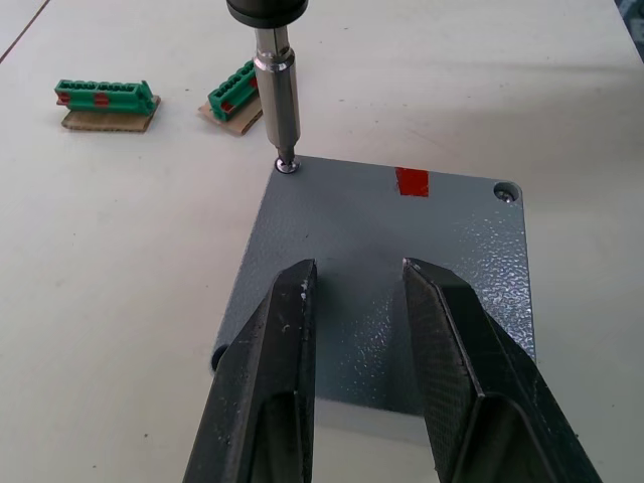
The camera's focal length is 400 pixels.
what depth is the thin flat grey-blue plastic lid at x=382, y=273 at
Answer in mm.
105 millimeters
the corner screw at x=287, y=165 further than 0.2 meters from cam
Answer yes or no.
No
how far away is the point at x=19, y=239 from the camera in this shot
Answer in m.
0.169 meters
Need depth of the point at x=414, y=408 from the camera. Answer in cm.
8.5 centimeters
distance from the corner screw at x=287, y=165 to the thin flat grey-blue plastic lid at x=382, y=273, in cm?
4.6 centimeters
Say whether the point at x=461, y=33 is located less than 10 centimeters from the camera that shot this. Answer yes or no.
No
